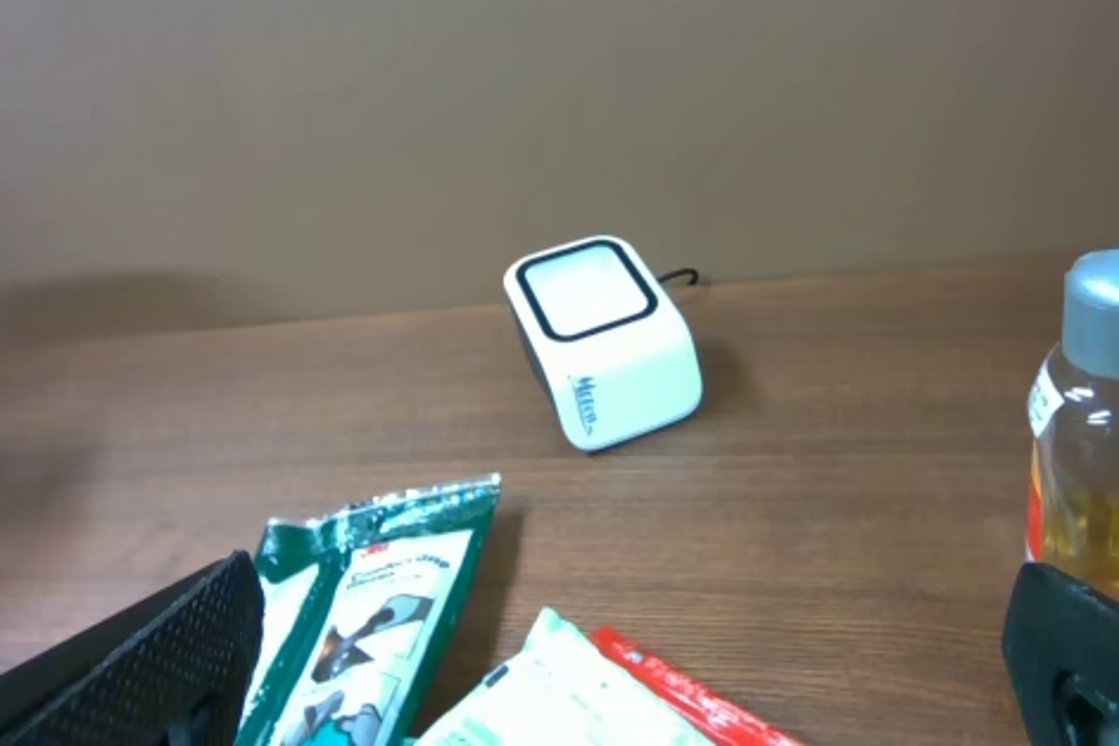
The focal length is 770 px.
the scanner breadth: 9.2 centimeters
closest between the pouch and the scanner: The pouch
